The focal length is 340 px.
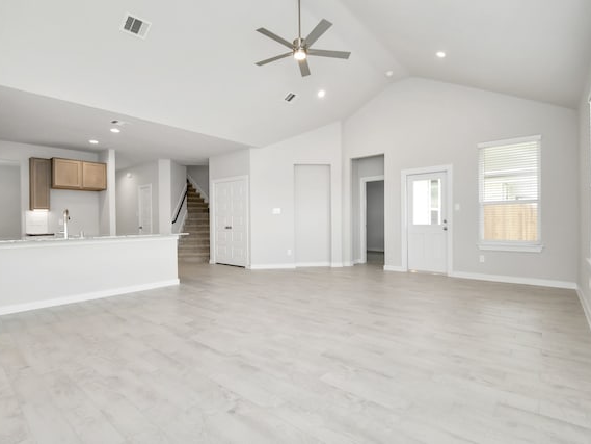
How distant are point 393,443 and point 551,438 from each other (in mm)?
828

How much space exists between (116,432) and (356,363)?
1.66 m

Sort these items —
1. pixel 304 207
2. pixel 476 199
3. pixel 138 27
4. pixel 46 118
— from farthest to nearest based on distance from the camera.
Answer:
pixel 304 207
pixel 476 199
pixel 46 118
pixel 138 27

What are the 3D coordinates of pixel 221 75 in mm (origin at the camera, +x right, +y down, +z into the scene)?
(-1112, -2217, 5107)

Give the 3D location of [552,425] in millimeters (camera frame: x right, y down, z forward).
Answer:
(1410, 1118, 1820)

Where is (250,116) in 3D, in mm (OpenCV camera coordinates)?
(-854, -2018, 6481)

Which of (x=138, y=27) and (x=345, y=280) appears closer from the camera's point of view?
(x=138, y=27)

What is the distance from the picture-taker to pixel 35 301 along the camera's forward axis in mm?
4440

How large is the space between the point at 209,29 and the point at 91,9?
4.28 ft

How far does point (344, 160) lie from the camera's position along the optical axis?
8090 mm

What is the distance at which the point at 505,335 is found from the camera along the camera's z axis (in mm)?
3235

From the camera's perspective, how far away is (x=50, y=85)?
4207mm

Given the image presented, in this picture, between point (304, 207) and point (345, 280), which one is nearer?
point (345, 280)

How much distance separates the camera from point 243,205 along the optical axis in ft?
26.0

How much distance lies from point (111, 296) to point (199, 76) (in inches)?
138

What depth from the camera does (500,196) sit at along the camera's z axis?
595 cm

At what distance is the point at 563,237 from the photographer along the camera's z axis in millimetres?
5326

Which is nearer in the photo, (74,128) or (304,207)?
(74,128)

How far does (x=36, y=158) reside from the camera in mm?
6844

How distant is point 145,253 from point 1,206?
6.72 meters

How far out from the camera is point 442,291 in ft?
17.0

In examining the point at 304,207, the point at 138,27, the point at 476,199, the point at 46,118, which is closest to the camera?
the point at 138,27

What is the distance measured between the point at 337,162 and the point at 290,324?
203 inches
